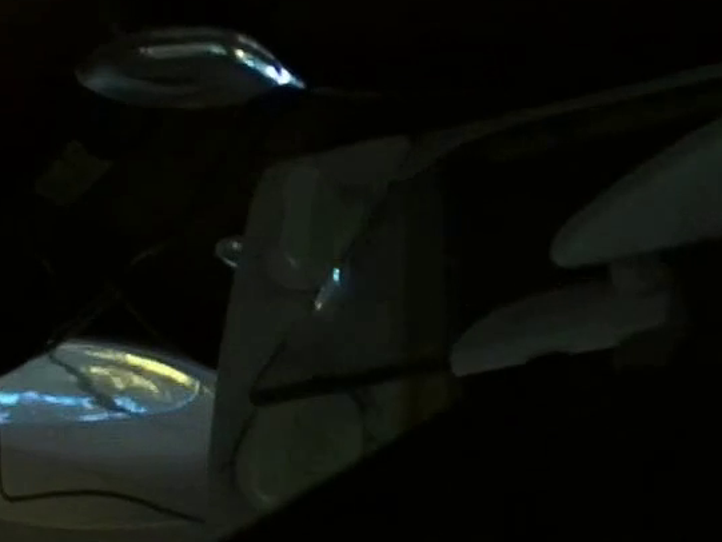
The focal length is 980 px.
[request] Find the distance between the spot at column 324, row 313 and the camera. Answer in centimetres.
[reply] 31 cm
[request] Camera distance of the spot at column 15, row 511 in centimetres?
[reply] 59 cm
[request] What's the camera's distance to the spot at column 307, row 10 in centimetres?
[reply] 33 cm
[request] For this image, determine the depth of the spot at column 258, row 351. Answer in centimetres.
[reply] 32 cm
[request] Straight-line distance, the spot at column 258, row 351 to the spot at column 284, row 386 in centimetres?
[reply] 2 cm
